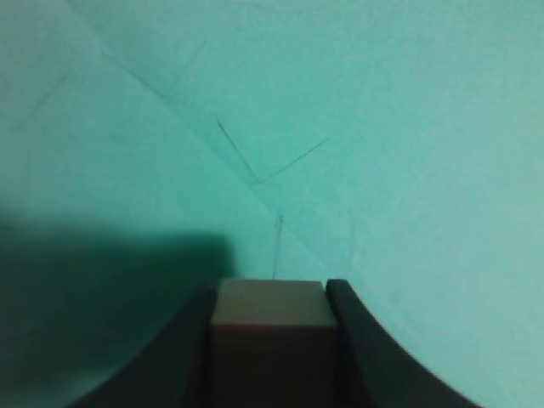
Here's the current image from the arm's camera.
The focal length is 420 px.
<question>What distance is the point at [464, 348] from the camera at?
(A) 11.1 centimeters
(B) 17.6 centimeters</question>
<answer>B</answer>
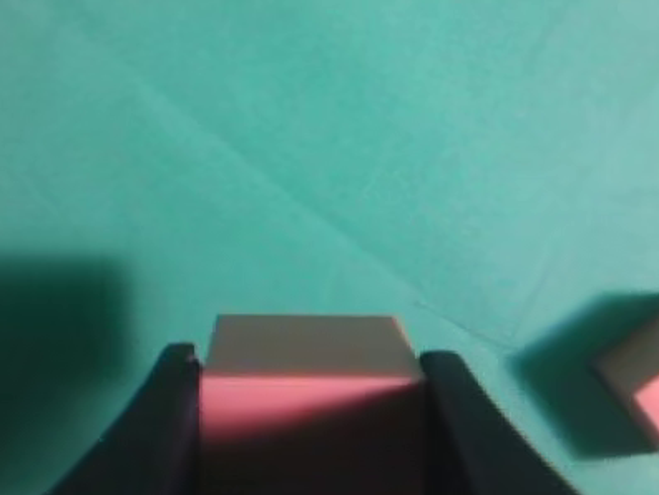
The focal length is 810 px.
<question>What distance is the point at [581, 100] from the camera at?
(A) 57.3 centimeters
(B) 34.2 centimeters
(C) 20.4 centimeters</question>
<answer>C</answer>
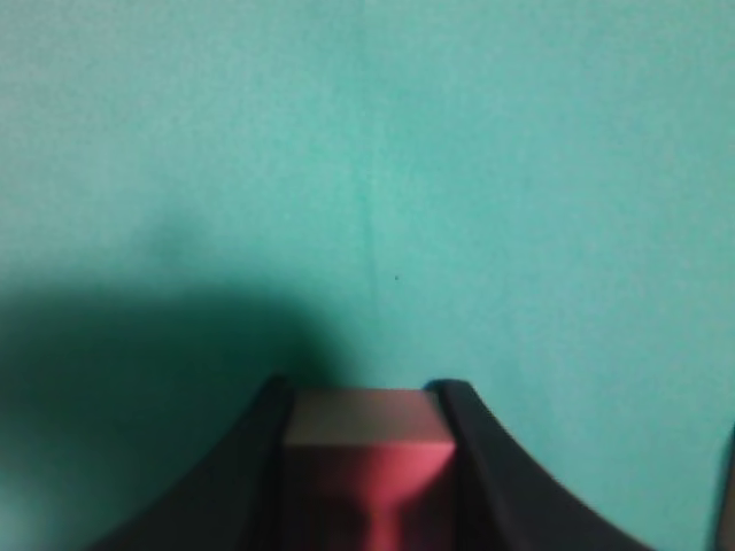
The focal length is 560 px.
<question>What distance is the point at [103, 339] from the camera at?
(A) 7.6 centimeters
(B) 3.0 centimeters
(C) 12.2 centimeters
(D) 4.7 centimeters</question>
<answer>C</answer>
